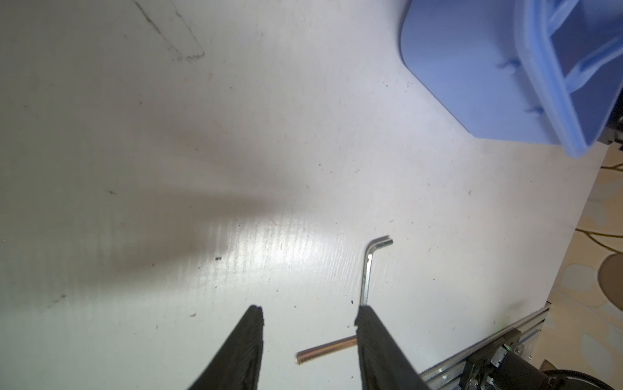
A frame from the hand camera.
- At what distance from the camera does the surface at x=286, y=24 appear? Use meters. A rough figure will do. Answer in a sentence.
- The distance between the lens and the surface at x=286, y=24 is 0.11 m.
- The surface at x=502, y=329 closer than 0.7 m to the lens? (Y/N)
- Y
